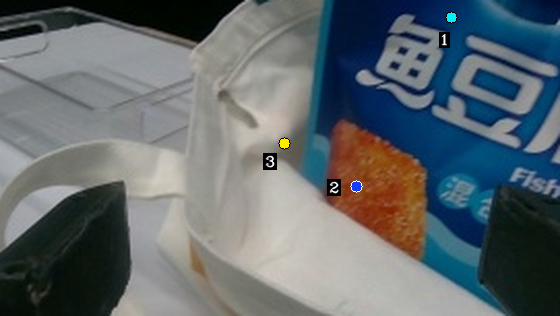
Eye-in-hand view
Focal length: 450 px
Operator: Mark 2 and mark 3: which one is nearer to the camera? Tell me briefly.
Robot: Mark 2.
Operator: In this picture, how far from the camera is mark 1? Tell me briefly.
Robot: 198 millimetres, roughly.
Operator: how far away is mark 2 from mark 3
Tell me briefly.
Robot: About 70 millimetres apart.
